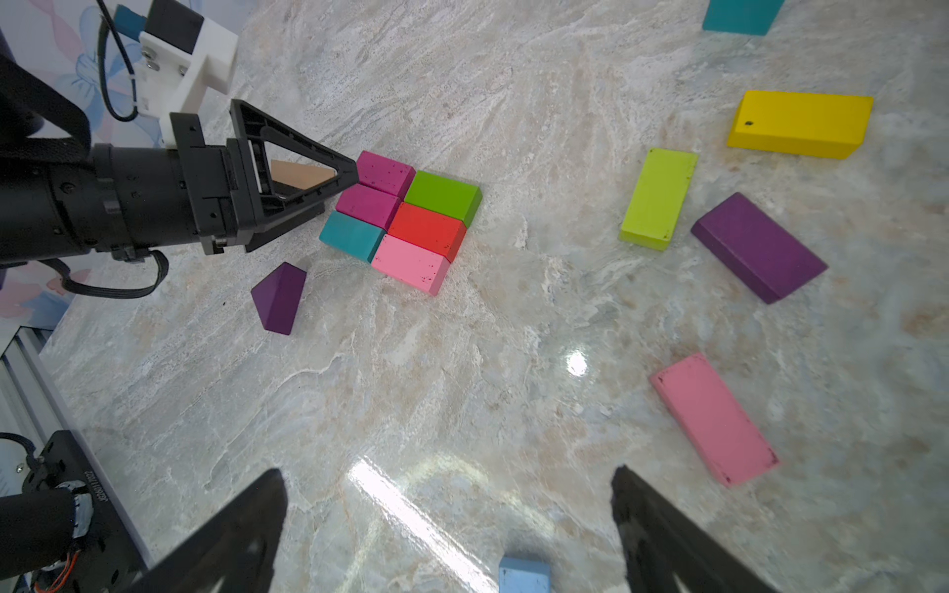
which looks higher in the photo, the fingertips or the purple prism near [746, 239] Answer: The purple prism near [746, 239].
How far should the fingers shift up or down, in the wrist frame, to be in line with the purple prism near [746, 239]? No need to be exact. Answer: 3 cm up.
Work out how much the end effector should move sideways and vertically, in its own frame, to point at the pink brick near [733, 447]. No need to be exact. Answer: 15 cm to the right and 6 cm down.
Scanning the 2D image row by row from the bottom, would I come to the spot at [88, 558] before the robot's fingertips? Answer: Yes.
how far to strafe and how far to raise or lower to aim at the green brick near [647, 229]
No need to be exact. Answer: 12 cm to the right and 3 cm up.
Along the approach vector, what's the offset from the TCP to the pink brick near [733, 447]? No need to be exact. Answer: 6 cm.
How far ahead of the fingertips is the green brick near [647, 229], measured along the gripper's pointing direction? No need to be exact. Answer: 15 cm.
